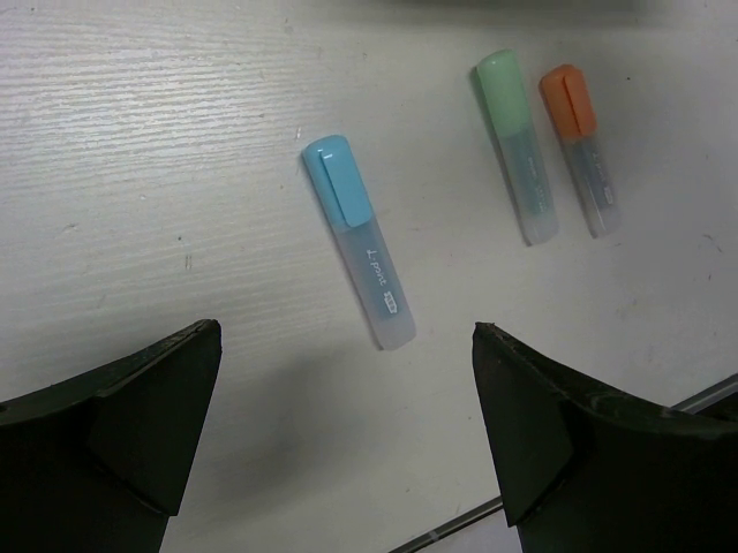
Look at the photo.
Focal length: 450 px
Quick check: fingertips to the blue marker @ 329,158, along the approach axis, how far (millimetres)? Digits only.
101
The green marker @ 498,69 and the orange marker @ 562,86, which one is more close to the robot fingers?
green marker
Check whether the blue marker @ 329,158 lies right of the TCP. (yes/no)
no
